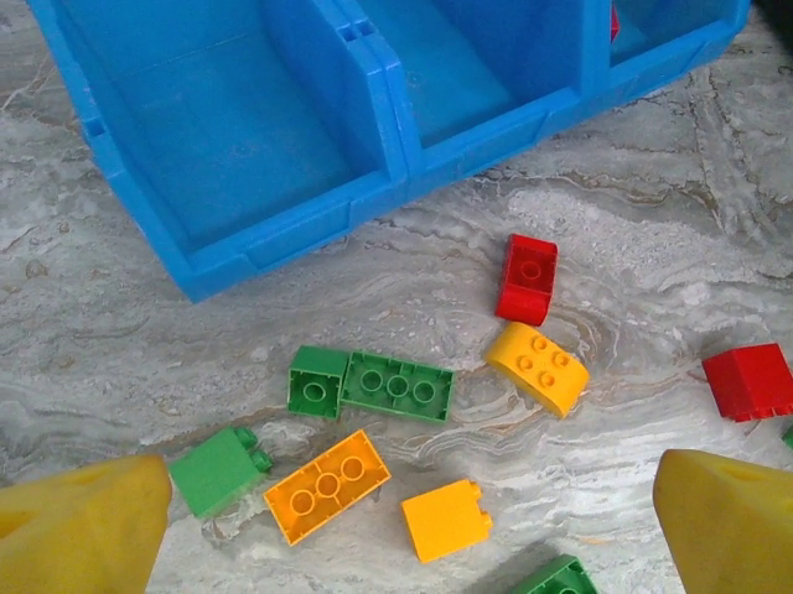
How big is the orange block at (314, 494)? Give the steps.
Physical span ≈ 6.5 cm
Edges: (276, 520), (377, 453)
Span in the image = √((377 - 276)² + (520 - 453)²) = 121 px
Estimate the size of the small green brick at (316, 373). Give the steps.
Physical span ≈ 4.1 cm
Edges: (310, 415), (321, 348)
Span in the image = √((321 - 310)² + (415 - 348)²) = 68 px
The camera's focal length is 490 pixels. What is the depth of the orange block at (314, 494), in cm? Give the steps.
Depth = focal length · physical span / span in the image = 490 · 6.5 / 121 = 26.3 cm
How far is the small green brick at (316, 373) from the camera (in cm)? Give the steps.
Depth = focal length · physical span / span in the image = 490 · 4.1 / 68 = 29.5 cm
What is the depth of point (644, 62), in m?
0.352
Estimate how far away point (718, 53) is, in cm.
38.7
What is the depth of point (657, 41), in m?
0.427
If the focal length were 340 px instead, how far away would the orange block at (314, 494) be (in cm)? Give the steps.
Depth = focal length · physical span / span in the image = 340 · 6.5 / 121 = 18.3 cm
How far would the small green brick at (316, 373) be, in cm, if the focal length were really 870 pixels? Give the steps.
Depth = focal length · physical span / span in the image = 870 · 4.1 / 68 = 52.5 cm
